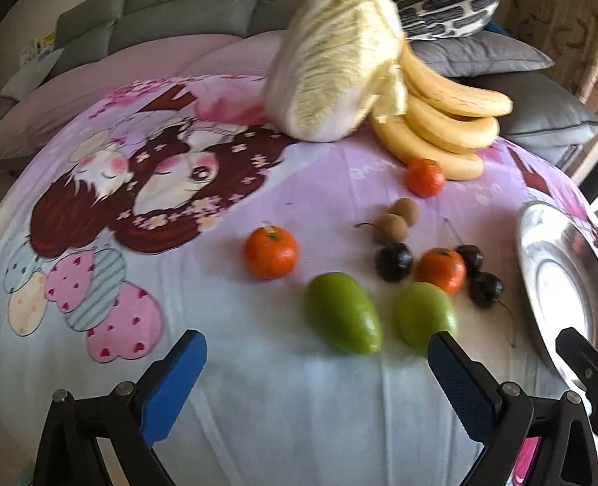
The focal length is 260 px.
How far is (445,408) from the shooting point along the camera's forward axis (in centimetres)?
12.7

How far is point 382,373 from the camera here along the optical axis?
0.469 feet

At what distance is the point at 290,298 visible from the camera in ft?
0.560

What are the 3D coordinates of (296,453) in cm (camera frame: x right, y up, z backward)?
(-0.4, -11.8, -11.4)

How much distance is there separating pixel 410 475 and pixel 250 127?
351 mm

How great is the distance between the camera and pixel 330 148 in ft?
0.861

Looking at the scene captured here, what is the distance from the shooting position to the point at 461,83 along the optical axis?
47.0 centimetres

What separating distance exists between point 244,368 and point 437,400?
0.125m

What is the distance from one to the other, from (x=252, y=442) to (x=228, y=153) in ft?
0.814

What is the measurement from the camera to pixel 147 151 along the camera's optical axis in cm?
24.7

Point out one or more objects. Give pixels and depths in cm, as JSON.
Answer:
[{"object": "cherries", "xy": [485, 289], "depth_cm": 16.4}]

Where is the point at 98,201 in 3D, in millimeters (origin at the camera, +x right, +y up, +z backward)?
(-208, 46, -212)

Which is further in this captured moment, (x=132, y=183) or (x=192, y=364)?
(x=132, y=183)

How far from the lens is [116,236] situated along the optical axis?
0.191 metres

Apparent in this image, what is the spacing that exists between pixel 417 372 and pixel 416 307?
0.145ft

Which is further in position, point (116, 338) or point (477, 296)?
point (477, 296)

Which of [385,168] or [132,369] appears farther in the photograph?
[385,168]

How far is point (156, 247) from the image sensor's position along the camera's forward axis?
0.611ft
